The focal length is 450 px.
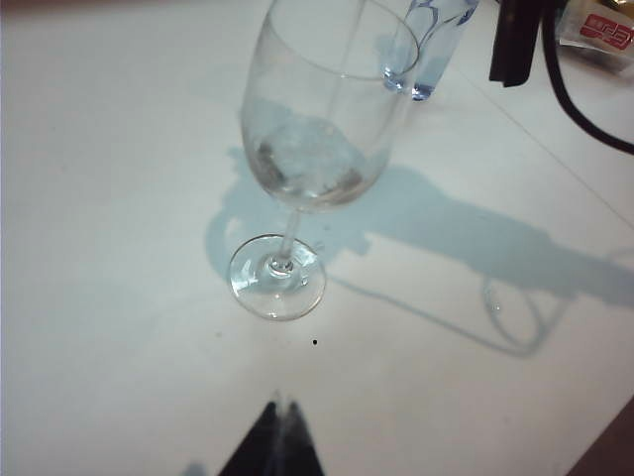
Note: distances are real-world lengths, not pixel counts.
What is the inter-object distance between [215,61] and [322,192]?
1.059ft

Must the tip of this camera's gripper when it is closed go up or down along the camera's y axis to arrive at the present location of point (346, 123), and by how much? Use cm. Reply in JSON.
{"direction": "up", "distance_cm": 8.5}

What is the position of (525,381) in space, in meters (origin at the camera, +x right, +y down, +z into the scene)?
(0.151, 0.107, 0.341)

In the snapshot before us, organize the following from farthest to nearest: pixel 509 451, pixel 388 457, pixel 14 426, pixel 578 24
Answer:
pixel 578 24
pixel 509 451
pixel 388 457
pixel 14 426

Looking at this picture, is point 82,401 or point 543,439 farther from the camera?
point 543,439

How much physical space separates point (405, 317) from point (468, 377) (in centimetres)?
6.1

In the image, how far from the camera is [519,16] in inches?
7.28

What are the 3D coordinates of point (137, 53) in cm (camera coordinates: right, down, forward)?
(-18.8, -18.6, 45.1)

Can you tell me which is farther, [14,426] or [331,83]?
[14,426]

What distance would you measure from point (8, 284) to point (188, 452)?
0.16 metres

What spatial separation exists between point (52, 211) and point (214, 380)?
17.4 centimetres

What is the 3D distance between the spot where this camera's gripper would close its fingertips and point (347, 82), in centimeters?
12.3

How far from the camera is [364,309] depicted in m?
0.34

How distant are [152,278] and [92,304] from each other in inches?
1.59

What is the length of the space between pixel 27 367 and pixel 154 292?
3.29 inches

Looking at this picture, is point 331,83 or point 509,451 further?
point 509,451

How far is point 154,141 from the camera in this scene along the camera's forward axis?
391 mm

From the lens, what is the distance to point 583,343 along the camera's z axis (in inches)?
14.72

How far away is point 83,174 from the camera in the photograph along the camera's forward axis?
1.166 ft

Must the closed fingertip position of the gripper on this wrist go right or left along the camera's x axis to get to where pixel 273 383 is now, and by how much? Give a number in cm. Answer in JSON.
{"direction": "left", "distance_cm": 2.5}

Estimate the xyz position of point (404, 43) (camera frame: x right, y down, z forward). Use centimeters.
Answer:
(3.4, -8.5, 19.5)

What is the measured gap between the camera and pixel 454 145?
48.6 centimetres

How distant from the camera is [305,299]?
13.17 inches

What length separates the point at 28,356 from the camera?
0.893 feet

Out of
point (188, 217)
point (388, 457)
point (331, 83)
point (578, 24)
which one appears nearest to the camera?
point (331, 83)

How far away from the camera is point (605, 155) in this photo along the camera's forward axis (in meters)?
0.54

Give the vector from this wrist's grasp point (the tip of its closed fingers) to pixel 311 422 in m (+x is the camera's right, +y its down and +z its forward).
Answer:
(0.000, 0.079, 0.193)
